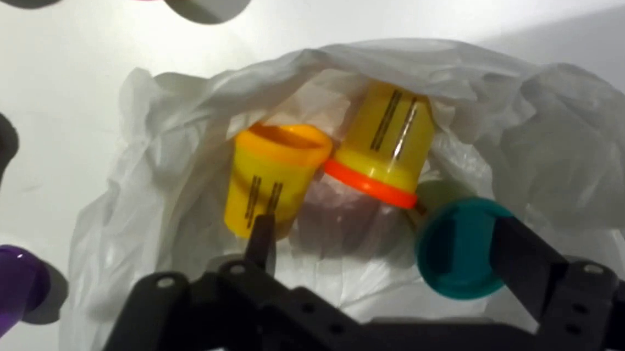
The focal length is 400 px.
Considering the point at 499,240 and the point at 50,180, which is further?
the point at 50,180

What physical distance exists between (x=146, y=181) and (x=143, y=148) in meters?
0.01

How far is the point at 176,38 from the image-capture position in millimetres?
212

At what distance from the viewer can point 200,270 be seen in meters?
0.24

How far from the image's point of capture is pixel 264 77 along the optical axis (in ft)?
0.52

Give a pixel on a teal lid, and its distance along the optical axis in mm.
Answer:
(458,243), 195 mm

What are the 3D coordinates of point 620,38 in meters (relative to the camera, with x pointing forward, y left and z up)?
(0.217, -0.165, 0.073)

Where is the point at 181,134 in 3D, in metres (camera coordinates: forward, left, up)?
(0.158, 0.051, 0.016)

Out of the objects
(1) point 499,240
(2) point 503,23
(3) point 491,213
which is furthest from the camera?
(2) point 503,23

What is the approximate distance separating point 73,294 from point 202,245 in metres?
0.09

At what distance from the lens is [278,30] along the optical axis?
0.21 meters

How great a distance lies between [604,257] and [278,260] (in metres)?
0.17

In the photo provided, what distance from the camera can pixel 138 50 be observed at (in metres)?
0.21

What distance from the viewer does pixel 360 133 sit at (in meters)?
0.20

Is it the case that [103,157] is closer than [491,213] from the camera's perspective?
No

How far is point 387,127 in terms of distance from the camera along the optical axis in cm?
18.9

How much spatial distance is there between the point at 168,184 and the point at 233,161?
44 millimetres

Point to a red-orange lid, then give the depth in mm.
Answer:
[370, 184], 188 mm

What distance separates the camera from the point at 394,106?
0.19 metres
